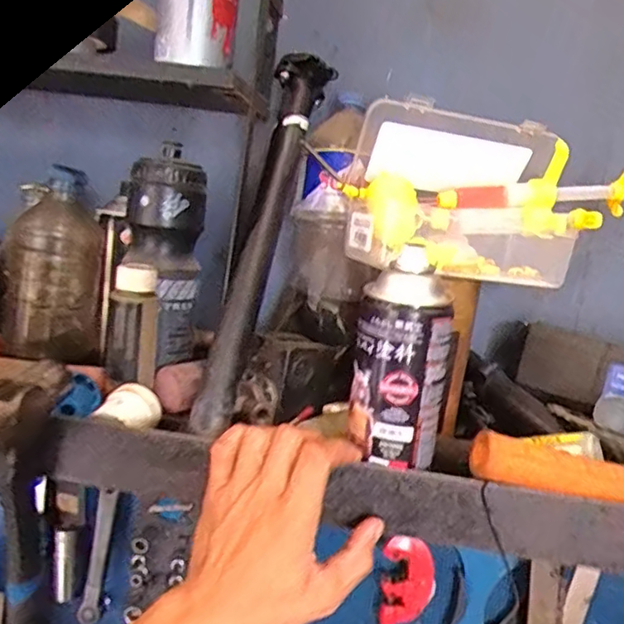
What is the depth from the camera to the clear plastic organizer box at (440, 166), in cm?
53.4
